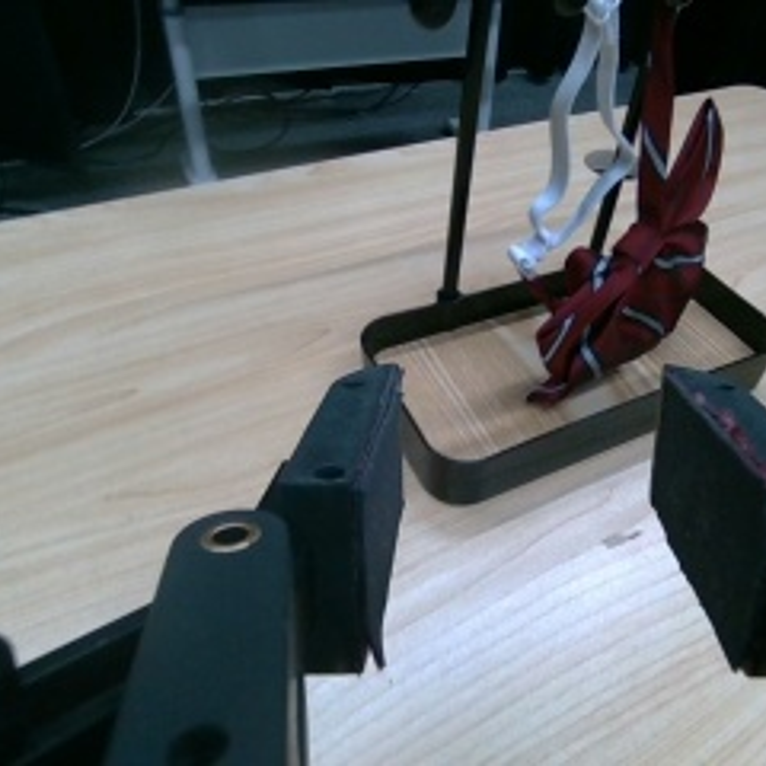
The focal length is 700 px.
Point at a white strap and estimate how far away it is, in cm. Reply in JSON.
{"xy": [595, 46], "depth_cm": 24.2}
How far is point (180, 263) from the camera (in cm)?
39.9
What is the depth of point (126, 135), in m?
1.80
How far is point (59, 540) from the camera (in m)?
0.27
